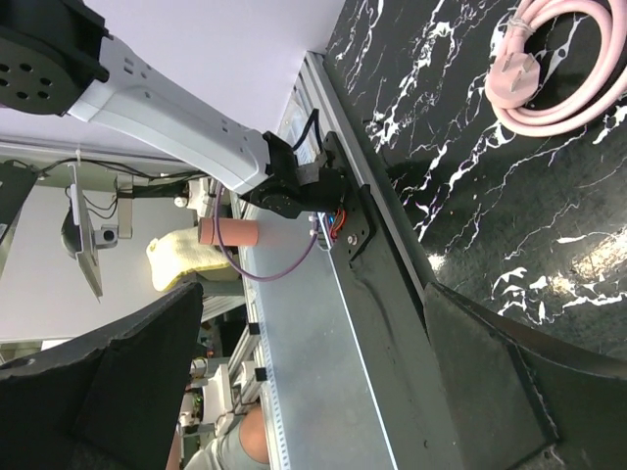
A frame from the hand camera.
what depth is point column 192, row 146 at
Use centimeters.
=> roughly 38.0 cm
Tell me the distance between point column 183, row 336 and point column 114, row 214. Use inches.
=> roughly 34.4 in
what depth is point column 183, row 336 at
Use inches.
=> roughly 5.0 in
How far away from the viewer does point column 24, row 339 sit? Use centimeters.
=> roughly 187.5 cm
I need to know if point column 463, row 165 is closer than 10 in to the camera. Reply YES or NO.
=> NO
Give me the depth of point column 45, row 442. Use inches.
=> roughly 2.5 in
